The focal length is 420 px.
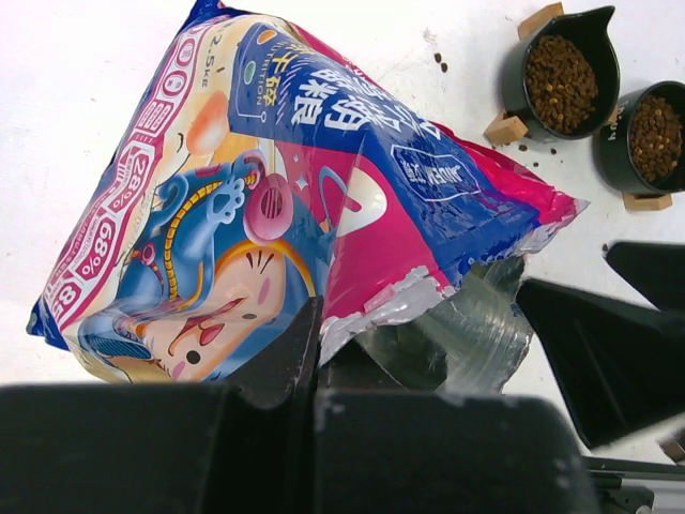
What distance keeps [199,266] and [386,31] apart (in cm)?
36.3

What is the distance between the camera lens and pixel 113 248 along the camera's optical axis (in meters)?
0.223

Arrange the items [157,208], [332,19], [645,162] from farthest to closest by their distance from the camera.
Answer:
1. [645,162]
2. [332,19]
3. [157,208]

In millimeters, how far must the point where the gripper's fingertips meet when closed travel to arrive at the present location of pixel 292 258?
26

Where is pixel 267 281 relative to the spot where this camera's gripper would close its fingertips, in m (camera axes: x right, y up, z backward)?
(-0.025, 0.009, -0.021)

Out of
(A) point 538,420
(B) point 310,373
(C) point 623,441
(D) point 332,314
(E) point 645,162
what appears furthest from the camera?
(E) point 645,162

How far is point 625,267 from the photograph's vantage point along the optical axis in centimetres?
23.7

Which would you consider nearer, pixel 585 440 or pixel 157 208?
pixel 585 440

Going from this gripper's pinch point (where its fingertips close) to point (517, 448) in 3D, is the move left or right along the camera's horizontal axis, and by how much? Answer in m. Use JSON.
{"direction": "right", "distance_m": 0.018}

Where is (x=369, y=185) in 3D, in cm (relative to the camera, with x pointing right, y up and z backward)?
(0.9, 2.3, -12.9)

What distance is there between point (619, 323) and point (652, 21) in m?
0.565

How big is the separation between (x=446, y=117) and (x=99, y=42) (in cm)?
34.6

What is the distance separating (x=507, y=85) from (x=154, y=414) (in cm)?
50.6

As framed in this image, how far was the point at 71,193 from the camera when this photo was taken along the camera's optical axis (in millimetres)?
372

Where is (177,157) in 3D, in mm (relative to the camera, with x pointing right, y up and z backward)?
(-81, 52, -209)

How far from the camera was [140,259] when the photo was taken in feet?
0.685

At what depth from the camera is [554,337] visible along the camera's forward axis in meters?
0.194

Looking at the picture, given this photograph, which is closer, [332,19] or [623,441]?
[623,441]

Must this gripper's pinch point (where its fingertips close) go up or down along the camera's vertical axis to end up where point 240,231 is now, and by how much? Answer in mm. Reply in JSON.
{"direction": "up", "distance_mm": 30}

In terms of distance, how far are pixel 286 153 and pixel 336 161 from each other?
0.031 m

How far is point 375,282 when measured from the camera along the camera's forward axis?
113 mm

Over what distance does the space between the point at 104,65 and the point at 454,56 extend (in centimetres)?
35.0

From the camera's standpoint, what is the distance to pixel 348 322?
0.359 ft

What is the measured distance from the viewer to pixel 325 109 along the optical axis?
6.05 inches

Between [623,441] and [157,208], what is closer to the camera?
[623,441]

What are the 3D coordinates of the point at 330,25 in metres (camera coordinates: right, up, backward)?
(-0.010, 0.238, -0.420)

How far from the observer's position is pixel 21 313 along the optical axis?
1.213 feet
